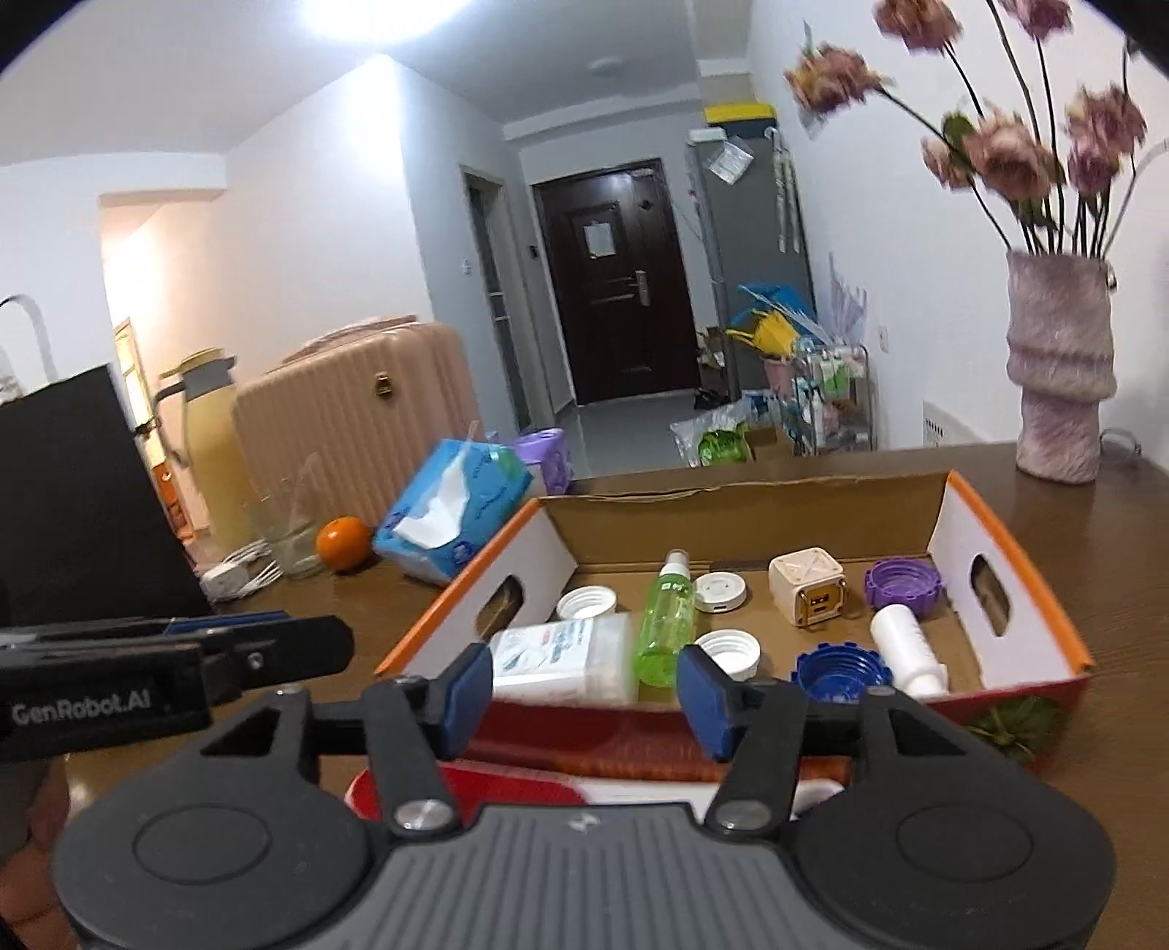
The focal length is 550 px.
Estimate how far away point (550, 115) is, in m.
3.608
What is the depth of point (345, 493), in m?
0.604
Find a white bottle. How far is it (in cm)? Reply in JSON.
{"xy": [906, 650], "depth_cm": 24.6}
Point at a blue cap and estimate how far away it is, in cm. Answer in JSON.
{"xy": [840, 669], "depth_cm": 27.0}
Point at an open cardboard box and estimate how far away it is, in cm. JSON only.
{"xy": [738, 511], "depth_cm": 39.3}
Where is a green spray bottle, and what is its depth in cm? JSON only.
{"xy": [666, 621], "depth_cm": 31.9}
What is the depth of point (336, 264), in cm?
256.0
